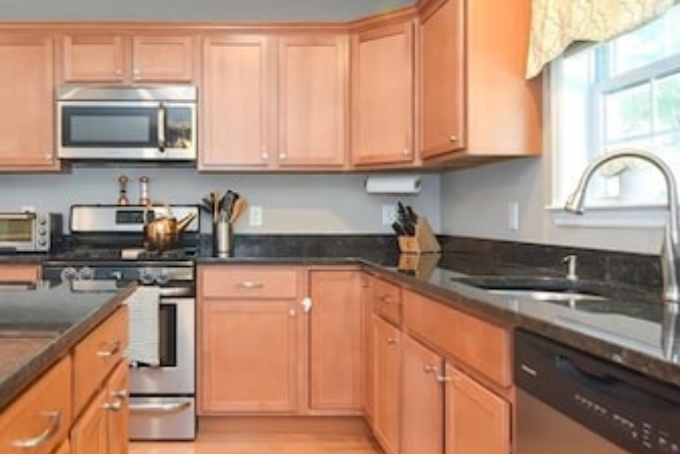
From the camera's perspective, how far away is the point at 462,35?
8.69ft

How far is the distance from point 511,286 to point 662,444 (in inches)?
46.0

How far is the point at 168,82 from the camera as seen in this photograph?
10.9 feet

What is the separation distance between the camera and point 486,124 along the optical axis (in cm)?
267

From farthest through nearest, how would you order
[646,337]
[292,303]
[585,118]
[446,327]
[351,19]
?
[351,19] → [292,303] → [585,118] → [446,327] → [646,337]

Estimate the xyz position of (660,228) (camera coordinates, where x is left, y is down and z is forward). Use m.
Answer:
(-0.92, 0.00, 2.03)

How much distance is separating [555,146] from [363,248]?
1.53 meters

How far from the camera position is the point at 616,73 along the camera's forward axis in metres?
2.39

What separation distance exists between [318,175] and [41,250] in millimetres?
1702

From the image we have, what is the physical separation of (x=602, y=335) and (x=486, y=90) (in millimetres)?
1617

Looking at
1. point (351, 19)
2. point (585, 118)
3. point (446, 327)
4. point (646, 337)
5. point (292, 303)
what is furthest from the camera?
point (351, 19)

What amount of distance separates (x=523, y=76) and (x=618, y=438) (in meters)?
1.78

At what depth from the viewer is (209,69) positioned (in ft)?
11.0

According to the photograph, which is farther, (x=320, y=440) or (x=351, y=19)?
(x=351, y=19)

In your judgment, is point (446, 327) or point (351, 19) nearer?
point (446, 327)

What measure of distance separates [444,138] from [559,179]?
53cm

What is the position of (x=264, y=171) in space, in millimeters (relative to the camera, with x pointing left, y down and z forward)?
(453, -323, 3523)

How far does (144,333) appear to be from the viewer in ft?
9.64

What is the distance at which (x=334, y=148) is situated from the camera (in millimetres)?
3513

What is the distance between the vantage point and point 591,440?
4.16 feet

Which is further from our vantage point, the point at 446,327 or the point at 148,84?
the point at 148,84

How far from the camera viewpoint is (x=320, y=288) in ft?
10.5

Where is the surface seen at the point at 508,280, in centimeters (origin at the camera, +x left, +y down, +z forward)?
(-54, 18, 221)
